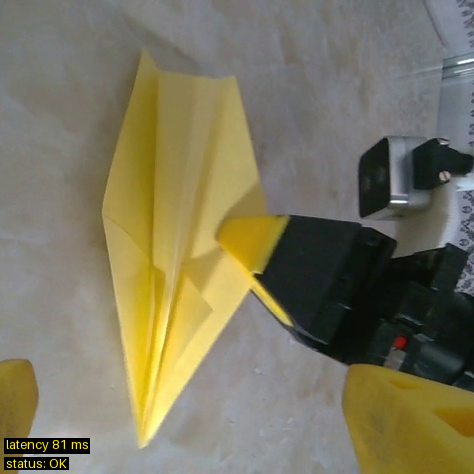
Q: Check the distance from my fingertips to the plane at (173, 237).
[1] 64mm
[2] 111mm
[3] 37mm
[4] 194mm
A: 2
